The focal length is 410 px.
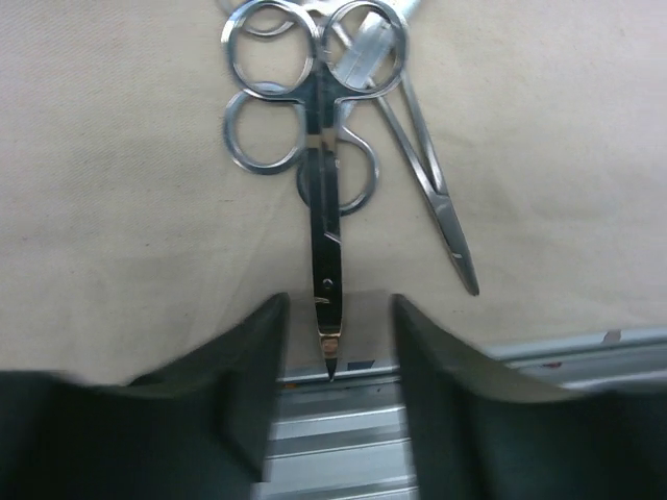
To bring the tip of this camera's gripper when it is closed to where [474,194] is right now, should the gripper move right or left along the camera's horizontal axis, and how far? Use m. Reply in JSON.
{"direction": "right", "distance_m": 0.049}

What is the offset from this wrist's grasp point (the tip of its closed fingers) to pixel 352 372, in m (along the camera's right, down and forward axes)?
(0.006, 0.028, 0.015)

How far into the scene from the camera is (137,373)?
150 millimetres

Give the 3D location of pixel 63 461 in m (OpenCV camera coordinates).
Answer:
(-0.026, 0.019, 0.038)

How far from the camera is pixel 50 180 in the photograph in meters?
0.124

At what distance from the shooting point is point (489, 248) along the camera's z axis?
0.503 ft

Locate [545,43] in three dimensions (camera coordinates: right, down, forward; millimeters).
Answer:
(66, -70, 132)

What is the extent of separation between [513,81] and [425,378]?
0.102 meters

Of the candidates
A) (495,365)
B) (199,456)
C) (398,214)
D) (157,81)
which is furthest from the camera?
(398,214)

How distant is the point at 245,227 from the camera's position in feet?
0.452

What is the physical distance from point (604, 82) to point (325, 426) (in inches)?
6.53

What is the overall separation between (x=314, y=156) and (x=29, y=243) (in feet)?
0.311

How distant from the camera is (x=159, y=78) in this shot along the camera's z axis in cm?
12.0

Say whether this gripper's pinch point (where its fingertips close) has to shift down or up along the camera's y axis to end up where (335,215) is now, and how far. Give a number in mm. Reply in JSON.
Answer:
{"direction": "up", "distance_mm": 32}

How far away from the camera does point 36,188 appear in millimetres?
124

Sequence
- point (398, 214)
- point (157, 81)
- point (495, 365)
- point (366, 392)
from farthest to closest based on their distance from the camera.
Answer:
point (366, 392), point (398, 214), point (157, 81), point (495, 365)

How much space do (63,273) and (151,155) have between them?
0.164 ft

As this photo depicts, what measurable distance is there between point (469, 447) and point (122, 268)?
0.398ft

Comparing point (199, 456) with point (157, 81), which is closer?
point (199, 456)

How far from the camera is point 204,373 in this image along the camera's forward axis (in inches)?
3.13

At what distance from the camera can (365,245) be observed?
0.146m

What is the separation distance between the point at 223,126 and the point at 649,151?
0.152 metres

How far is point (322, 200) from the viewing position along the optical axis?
0.136 metres

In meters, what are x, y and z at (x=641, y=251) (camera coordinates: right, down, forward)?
(0.121, -0.002, 0.164)

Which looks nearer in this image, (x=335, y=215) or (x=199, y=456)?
(x=199, y=456)

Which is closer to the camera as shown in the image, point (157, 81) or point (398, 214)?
point (157, 81)

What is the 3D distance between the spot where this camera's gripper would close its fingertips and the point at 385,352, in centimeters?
3.0
